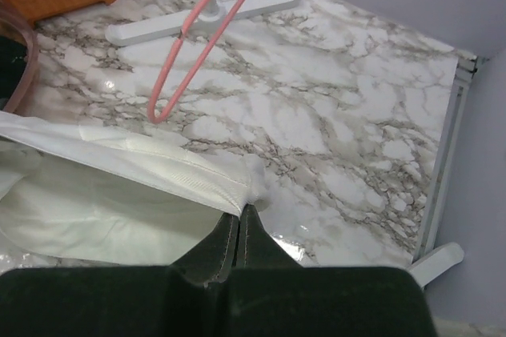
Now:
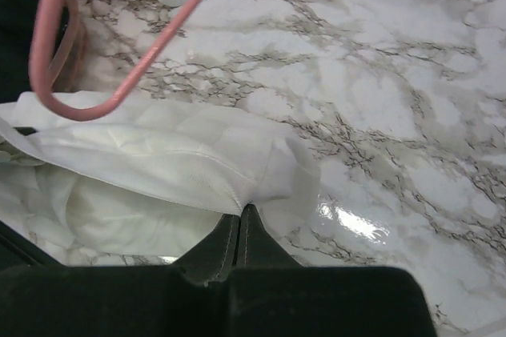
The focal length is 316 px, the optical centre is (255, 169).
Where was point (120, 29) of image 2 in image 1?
[68, 62]
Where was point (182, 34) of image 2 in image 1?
[131, 70]
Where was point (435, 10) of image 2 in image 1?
[329, 60]
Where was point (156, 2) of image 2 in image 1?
[104, 41]
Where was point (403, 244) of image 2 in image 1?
[324, 231]
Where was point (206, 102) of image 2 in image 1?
[156, 128]
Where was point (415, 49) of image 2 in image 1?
[319, 87]
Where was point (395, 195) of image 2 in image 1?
[314, 195]
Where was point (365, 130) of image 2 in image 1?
[288, 147]
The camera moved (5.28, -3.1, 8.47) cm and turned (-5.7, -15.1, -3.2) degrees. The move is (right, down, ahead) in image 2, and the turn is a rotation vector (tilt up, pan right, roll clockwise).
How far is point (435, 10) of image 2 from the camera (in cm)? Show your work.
Same point in image 1: (329, 60)
Lens distortion: small
Corrected for the turn = (329, 60) rotated by (5.7, 15.1, 3.2) degrees = (439, 16)
Shift in y = 16 - 10 = 6 px, too small to triangulate
Estimated depth ≈ 43.0 cm
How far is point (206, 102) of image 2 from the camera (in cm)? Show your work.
Same point in image 1: (156, 128)
Lens distortion: small
Corrected for the turn = (156, 128) rotated by (5.7, 15.1, 3.2) degrees = (245, 95)
Shift in x = 245 - 206 = 39 px
Pixels from centre = 245 - 255 = -10 px
Depth = (focal length · move right - pixels from centre · move ahead) / shift = (316 · 5.28 - (-10) · 8.47) / 39 = (1668.48 - (-84.7)) / 39 = 1753.18 / 39 = 45.0 cm
